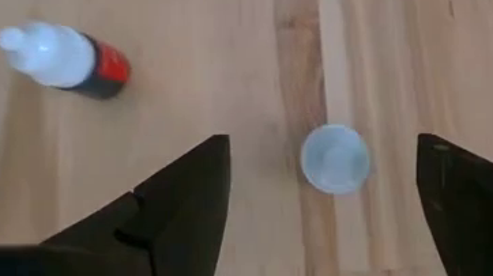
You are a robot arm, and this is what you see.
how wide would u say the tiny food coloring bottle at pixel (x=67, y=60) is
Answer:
around 0.7 in
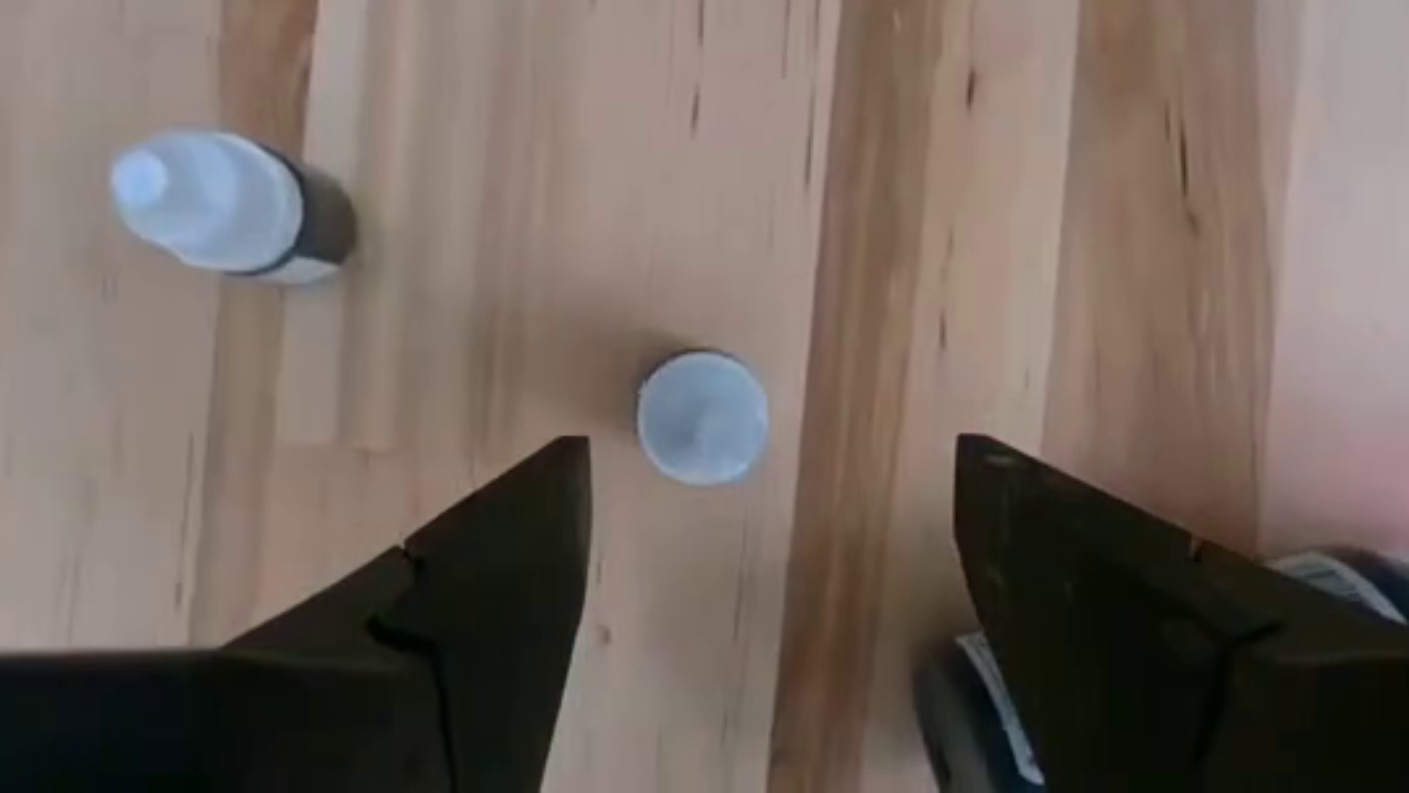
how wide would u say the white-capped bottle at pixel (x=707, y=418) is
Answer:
around 0.7 in
